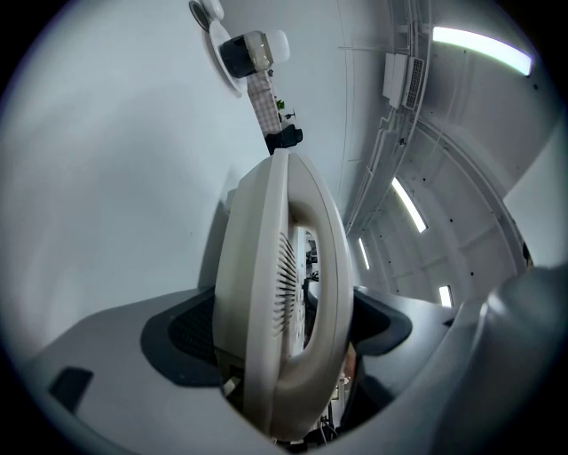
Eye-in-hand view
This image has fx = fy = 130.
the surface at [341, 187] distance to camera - 3753 mm.
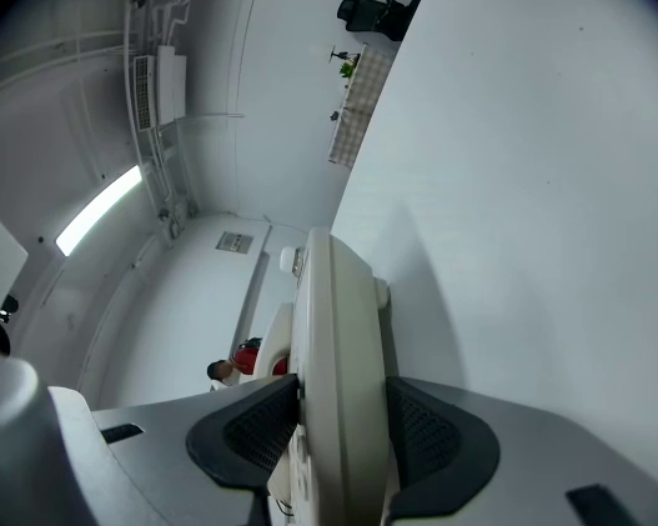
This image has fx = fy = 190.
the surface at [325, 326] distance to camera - 89 mm.
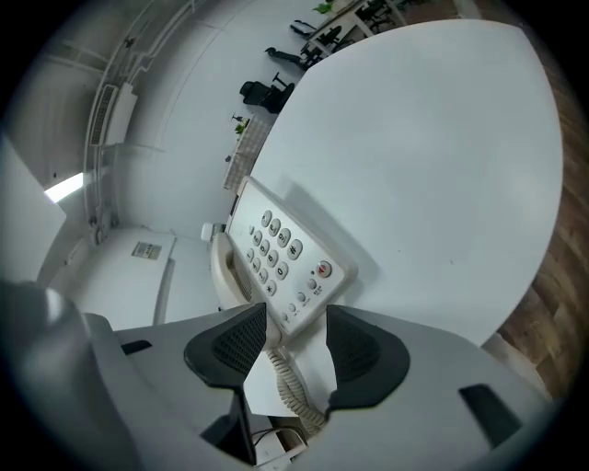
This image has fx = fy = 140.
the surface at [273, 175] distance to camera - 278 mm.
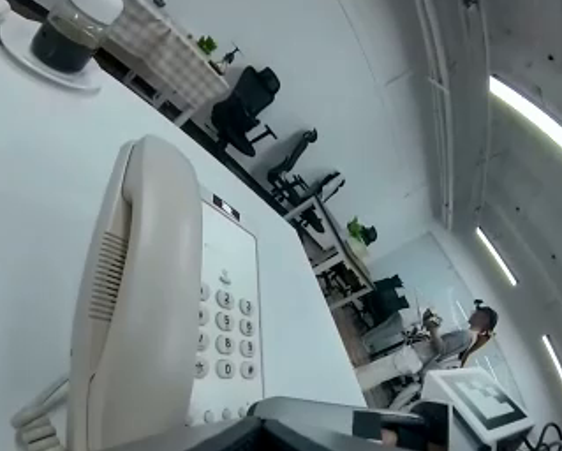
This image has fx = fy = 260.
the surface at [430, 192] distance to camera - 4682 mm.
